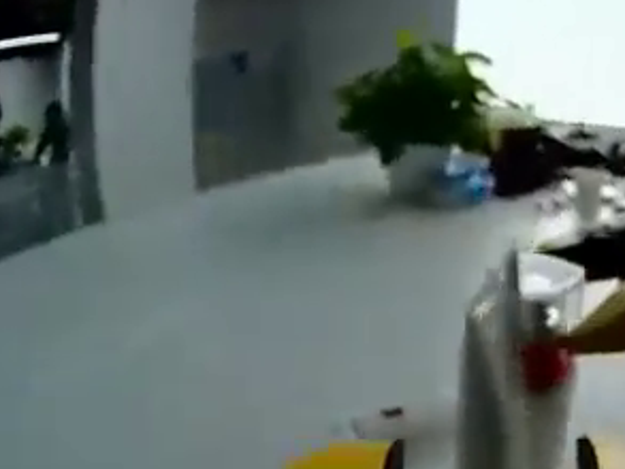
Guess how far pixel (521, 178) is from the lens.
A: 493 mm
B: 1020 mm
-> B
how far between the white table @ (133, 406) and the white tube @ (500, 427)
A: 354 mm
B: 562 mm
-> A
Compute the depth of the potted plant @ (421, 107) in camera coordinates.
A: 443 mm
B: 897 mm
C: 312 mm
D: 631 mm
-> B
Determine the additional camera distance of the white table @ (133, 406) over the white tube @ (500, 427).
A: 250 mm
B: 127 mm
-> A
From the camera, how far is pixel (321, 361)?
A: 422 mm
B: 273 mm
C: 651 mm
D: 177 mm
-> A
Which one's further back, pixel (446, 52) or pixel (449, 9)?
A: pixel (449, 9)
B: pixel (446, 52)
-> A
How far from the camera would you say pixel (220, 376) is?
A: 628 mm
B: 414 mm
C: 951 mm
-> B
